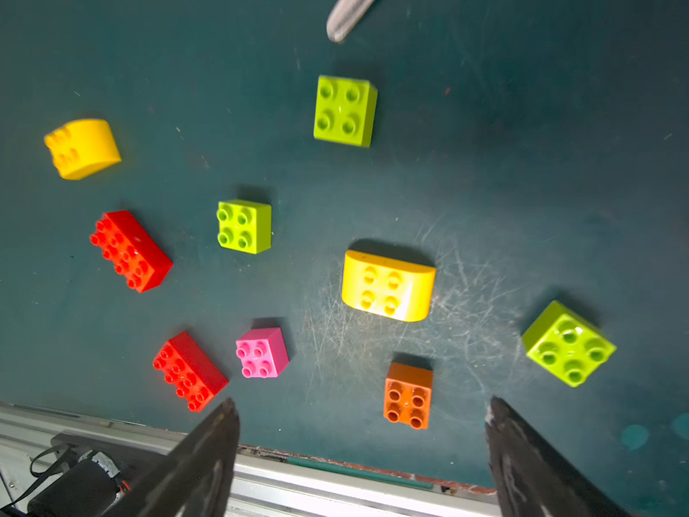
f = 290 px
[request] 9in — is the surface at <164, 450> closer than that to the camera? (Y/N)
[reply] N
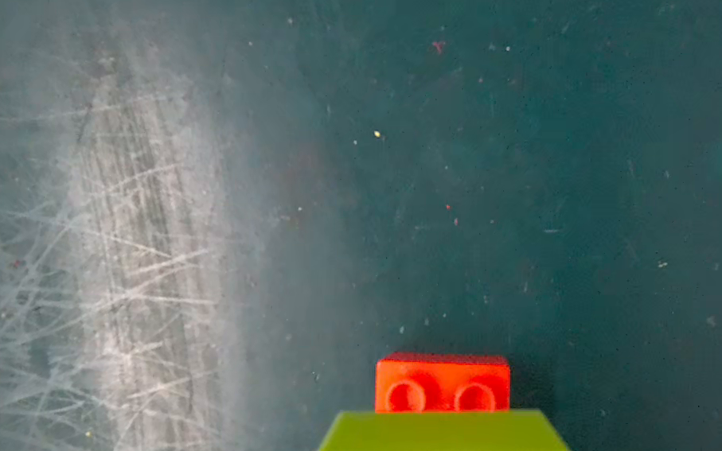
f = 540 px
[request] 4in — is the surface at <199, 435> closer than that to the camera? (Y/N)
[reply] N
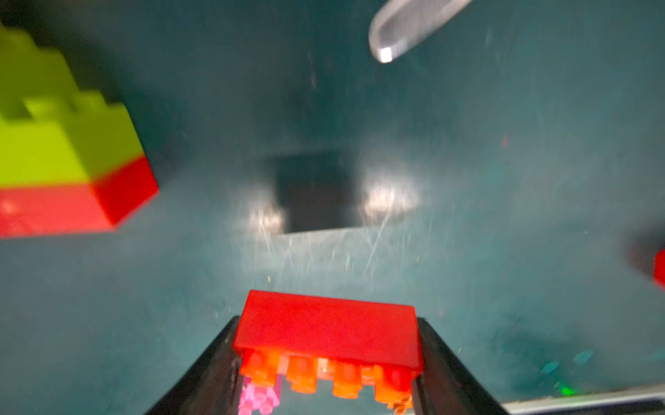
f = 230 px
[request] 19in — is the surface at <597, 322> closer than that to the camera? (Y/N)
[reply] Y
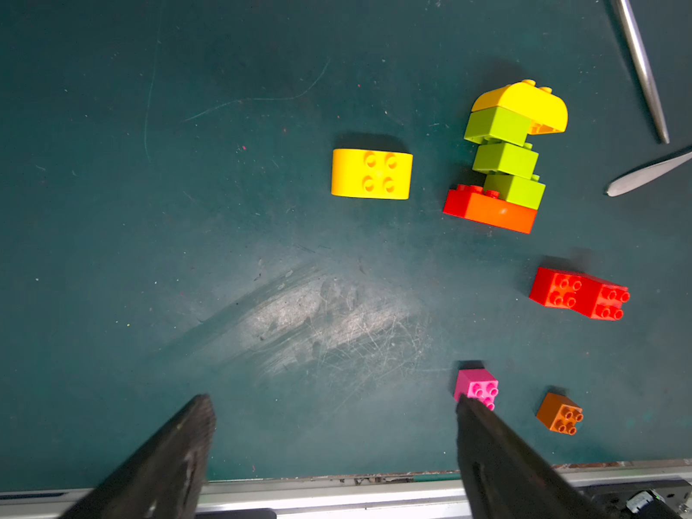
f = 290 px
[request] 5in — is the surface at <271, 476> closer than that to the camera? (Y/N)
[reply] N
